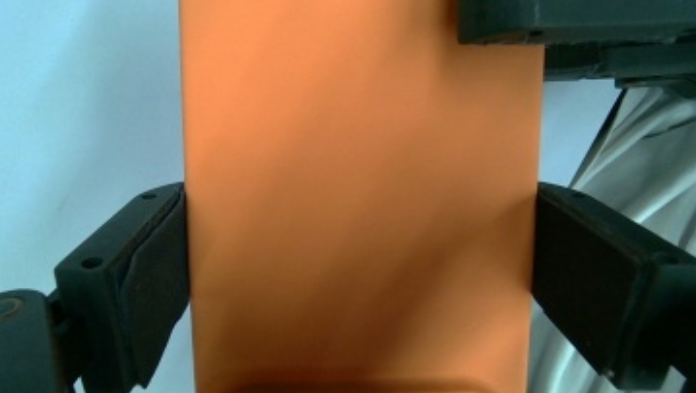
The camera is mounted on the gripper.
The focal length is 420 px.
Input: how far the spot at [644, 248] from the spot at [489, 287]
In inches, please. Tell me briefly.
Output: Going straight from the spot at [644, 248] to the spot at [489, 287] covers 1.1 inches.
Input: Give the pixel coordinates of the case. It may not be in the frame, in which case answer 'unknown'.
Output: [357, 169]
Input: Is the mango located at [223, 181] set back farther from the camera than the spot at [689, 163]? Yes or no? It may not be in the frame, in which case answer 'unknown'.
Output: unknown
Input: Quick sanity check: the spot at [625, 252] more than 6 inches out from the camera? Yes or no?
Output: no
